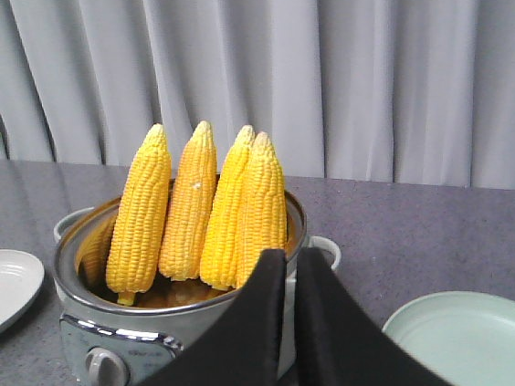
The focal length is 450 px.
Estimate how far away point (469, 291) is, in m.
0.540
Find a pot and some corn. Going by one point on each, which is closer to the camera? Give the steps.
Pot: at (101, 339), depth ~ 34.8 cm
Corn: at (197, 206), depth ~ 49.0 cm
Depths: 34.8 < 49.0
Answer: pot
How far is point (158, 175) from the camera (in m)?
0.482
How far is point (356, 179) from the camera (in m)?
0.830
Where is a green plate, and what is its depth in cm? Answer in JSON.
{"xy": [493, 344], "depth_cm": 45.3}
